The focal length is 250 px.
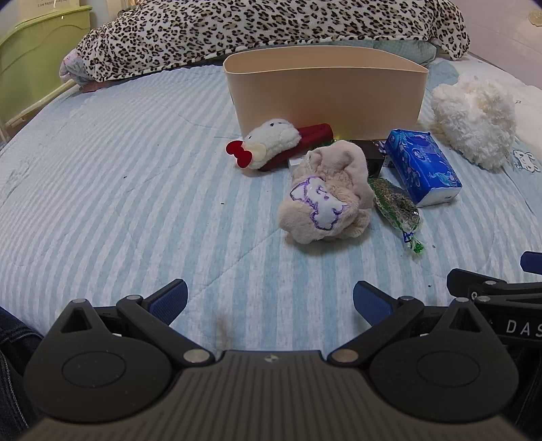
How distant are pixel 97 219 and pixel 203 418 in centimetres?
30.4

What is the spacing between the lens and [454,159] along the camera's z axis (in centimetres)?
30.6

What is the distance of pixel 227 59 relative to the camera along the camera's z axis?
13.31 inches

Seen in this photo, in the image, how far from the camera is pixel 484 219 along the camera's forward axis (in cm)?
23.1

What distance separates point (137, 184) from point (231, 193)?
13.7 cm

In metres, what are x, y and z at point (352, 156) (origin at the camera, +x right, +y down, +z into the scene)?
(0.065, -0.052, 0.192)

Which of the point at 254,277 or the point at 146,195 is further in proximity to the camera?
the point at 146,195

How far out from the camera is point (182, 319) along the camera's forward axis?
0.186 metres

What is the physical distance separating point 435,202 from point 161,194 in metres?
0.320

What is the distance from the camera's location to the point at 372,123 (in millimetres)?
312

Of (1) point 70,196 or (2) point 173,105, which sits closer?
(1) point 70,196

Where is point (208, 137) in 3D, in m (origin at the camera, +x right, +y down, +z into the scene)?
(-0.097, -0.127, 0.363)

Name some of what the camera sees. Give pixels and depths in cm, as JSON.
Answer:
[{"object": "beige oval bin", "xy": [325, 91], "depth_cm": 26.9}, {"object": "striped blue bedspread", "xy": [118, 176], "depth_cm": 31.3}, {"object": "red bow", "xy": [244, 157], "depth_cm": 27.7}]

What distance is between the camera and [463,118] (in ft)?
0.904

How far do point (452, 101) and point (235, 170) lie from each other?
0.340 metres

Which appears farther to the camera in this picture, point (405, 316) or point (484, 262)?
point (484, 262)

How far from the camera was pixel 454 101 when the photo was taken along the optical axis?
27.6cm

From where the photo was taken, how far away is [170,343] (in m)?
0.064
